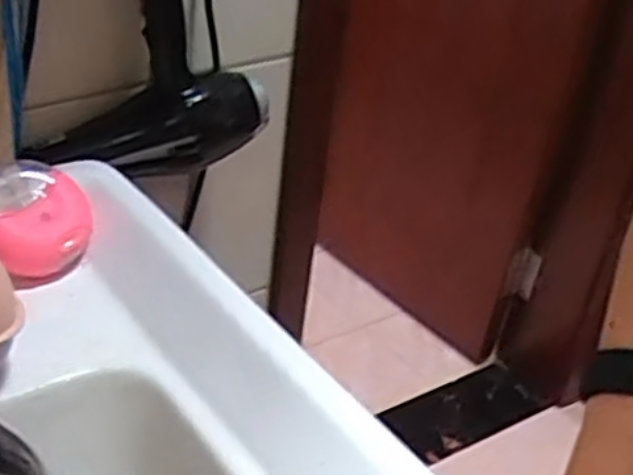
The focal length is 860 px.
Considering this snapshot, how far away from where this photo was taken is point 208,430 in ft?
1.860

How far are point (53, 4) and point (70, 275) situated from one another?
0.243 metres

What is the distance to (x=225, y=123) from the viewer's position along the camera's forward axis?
2.743ft

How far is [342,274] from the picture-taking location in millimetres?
2057

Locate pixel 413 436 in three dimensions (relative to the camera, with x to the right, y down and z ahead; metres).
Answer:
(0.188, 0.390, 1.704)

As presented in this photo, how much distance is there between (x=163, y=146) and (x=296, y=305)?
1.457 feet

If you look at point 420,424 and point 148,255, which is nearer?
point 148,255

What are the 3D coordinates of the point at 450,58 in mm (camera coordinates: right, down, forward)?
(275, -374, 1932)

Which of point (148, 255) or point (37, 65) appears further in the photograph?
point (37, 65)

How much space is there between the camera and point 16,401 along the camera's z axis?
0.564 meters

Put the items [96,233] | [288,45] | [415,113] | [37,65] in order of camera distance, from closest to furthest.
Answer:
1. [96,233]
2. [37,65]
3. [288,45]
4. [415,113]

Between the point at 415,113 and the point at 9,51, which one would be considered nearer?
the point at 9,51

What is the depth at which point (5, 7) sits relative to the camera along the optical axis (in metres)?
0.692

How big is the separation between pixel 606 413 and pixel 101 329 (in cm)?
35.5

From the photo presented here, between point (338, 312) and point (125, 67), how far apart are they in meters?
1.232

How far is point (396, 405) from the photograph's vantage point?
1.779 meters

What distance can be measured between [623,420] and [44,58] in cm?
57.2

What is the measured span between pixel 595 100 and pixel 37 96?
102.2 cm

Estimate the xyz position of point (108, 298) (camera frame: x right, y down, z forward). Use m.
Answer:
(-0.162, 0.047, 0.655)

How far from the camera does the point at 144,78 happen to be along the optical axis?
0.860 m

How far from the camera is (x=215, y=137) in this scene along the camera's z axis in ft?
2.714

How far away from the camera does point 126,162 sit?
0.799 meters

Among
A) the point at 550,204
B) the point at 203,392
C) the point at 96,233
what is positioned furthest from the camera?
the point at 550,204
